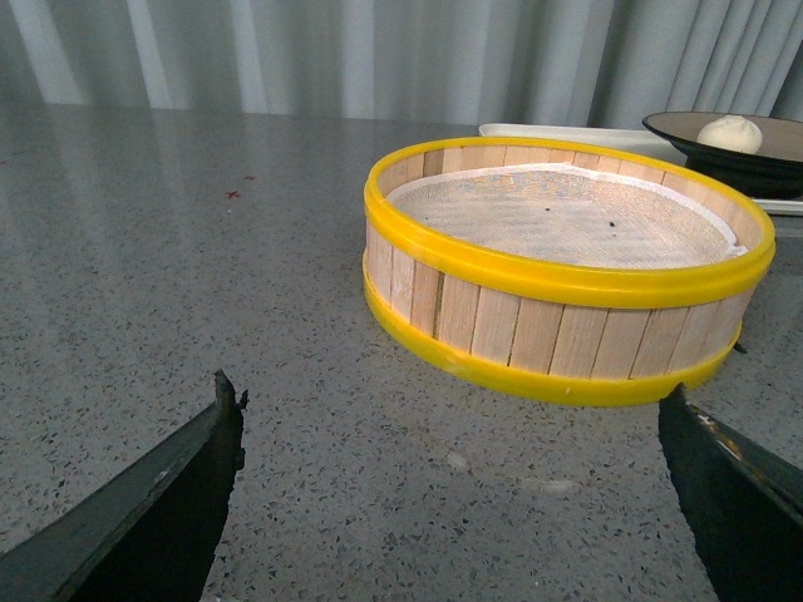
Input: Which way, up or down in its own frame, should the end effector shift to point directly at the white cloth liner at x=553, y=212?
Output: Down.
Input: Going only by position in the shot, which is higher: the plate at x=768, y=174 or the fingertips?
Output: The plate at x=768, y=174.
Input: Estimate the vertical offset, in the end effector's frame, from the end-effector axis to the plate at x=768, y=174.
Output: Down by 3.8 cm.
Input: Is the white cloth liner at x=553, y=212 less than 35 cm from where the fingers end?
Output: Yes.
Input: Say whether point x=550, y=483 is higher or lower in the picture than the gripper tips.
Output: Lower.
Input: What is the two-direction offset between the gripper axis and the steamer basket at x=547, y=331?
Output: Right by 5.1 cm / down by 4.1 cm.
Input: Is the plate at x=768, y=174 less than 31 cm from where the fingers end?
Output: No.
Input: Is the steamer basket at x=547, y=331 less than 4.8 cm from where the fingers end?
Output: No.
